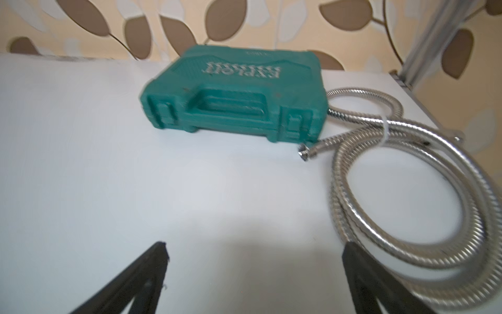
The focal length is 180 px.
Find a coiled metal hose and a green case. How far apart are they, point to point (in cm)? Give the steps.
Coiled metal hose: pixel (407, 141), depth: about 22.7 cm
Green case: pixel (233, 92), depth: about 24.5 cm
Offset in the image plane: about 23.5 cm
Depth offset = 24.5 - 22.7 = 1.8 cm
Straight-line distance = sqrt(offset in the image plane^2 + depth offset^2) = sqrt(23.5^2 + 1.8^2) = 23.6 cm
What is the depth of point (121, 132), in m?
0.263
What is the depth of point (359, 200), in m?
0.187
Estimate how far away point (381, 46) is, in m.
0.400
